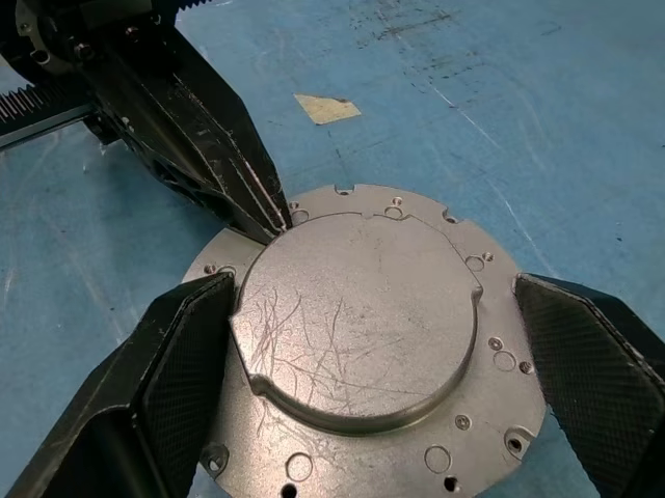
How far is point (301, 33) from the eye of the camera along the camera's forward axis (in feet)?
0.81

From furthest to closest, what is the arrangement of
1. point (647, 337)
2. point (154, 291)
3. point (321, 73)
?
point (321, 73) > point (154, 291) > point (647, 337)

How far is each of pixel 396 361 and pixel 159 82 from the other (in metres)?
0.10

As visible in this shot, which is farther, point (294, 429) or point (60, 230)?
point (60, 230)

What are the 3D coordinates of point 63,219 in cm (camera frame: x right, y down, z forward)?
(-10.6, -1.3, 16.4)

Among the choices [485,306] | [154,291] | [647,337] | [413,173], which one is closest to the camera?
[647,337]

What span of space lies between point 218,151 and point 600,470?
0.11 meters

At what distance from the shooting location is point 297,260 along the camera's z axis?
9.6 cm

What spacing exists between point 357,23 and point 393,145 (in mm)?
115

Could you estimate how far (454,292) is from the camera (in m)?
0.09

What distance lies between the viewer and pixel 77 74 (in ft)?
0.40

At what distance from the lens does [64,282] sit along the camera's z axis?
14.6cm

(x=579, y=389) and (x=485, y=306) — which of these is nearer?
(x=579, y=389)

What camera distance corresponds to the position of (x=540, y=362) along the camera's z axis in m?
0.09

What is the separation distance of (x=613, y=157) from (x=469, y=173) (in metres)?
0.07

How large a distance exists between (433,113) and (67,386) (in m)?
0.19

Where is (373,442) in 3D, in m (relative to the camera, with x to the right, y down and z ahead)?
(0.009, 0.036, 0.076)

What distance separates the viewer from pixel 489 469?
0.07 m

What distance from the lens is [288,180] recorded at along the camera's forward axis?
0.17m

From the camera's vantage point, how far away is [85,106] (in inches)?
4.85

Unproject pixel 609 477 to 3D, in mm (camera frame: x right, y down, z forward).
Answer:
(46, 37, 67)

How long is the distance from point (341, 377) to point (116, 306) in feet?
0.32

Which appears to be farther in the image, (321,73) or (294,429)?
(321,73)
